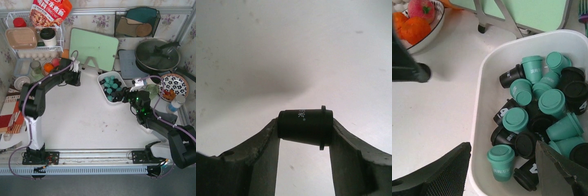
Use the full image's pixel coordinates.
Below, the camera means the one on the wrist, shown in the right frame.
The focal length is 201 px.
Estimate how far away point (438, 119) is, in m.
0.377
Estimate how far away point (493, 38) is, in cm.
43.3
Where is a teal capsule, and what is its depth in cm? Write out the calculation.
Location: (500, 162)
Endpoints: (501, 144), (501, 181)
Size in pixels = 181 - 144 = 37 px
True size: about 4.8 cm
Depth = focal length * true size / size in pixels = 201 * 4.8 / 37 = 26.1 cm
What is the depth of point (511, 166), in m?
0.254
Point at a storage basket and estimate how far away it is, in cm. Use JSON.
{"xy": [478, 91], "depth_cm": 28.3}
